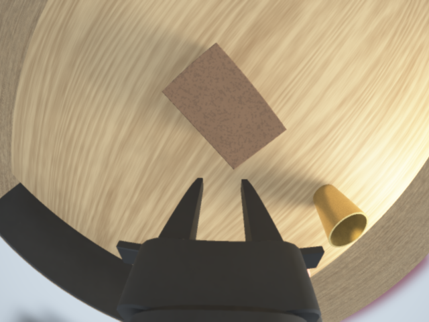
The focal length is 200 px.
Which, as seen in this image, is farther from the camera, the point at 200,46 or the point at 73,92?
the point at 73,92

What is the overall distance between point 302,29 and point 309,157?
191 mm

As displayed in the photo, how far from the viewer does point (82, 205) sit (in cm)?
34.8

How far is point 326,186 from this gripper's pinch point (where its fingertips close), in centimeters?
21.9

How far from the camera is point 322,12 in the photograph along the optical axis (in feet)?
0.63

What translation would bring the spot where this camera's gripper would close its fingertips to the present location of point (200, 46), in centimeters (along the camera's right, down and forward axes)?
(-2.6, -16.8, 5.4)

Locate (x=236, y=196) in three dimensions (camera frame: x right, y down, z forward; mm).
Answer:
(35, 57, 316)

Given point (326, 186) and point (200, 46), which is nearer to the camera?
point (200, 46)

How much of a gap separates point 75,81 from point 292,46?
1.074ft

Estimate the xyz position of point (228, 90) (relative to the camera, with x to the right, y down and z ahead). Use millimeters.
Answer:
(12, -62, 167)

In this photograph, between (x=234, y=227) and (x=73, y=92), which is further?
(x=234, y=227)

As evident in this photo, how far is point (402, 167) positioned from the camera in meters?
0.28

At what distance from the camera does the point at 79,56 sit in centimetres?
23.2

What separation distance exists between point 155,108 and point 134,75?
0.06 metres

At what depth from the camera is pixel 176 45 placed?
0.23 m

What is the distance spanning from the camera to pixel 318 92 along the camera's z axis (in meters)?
0.24

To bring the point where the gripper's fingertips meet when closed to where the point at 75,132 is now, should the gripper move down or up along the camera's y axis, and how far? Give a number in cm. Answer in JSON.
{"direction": "up", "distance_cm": 6.8}

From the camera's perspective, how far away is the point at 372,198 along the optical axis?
0.31 m

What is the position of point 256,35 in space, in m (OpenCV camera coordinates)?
(0.052, -0.163, 0.217)

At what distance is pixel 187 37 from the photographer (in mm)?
223

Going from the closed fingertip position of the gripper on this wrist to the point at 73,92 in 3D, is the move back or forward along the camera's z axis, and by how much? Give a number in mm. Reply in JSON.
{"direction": "forward", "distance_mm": 82}

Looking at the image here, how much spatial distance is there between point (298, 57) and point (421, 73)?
0.28 metres

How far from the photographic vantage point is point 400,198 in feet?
4.28

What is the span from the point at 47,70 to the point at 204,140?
12.43 inches

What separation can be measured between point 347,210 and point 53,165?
521 millimetres
